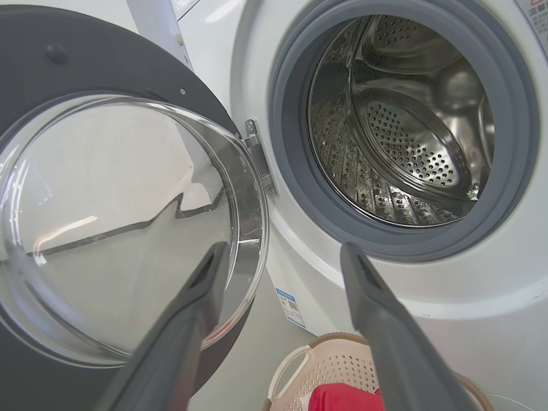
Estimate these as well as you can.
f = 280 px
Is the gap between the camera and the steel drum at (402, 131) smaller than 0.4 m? no
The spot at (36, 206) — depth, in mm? 217 mm
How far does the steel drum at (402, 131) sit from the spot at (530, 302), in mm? 407 mm
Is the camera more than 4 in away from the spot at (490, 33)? yes
